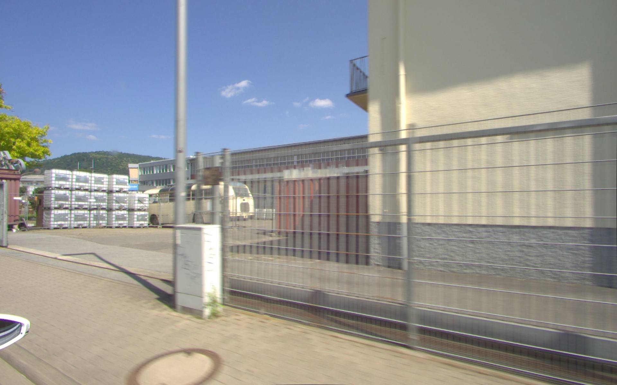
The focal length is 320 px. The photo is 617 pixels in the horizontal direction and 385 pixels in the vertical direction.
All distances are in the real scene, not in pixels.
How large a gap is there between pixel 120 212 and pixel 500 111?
72.6ft

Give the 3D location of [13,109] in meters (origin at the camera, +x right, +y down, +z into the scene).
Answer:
(-24.38, -7.03, 26.01)

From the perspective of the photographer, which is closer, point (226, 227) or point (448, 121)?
point (226, 227)

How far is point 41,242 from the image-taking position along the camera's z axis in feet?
36.8

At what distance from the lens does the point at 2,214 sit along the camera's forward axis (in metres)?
10.4

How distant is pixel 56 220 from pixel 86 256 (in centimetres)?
1313

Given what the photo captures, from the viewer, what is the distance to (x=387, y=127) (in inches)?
273

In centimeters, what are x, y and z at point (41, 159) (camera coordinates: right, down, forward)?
(-2431, -338, 2867)

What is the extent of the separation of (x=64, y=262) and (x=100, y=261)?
71 centimetres

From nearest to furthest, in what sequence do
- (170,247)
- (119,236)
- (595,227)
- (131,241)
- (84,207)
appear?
(595,227)
(170,247)
(131,241)
(119,236)
(84,207)

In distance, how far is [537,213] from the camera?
17.9 ft

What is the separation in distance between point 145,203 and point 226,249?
65.8 ft

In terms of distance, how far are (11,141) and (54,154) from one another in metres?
4.48

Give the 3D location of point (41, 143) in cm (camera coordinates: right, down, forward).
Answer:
(-2285, -448, 2695)

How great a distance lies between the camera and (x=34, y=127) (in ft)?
92.3

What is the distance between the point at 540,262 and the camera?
5452 mm

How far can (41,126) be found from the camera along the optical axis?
92.8 feet

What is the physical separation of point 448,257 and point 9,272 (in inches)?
346

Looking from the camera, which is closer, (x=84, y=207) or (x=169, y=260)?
(x=169, y=260)

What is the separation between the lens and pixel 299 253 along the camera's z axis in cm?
991

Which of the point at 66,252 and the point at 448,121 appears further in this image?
the point at 66,252

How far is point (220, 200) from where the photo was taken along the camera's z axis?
4.83 metres

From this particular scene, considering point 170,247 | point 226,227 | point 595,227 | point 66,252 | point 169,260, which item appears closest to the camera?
point 226,227
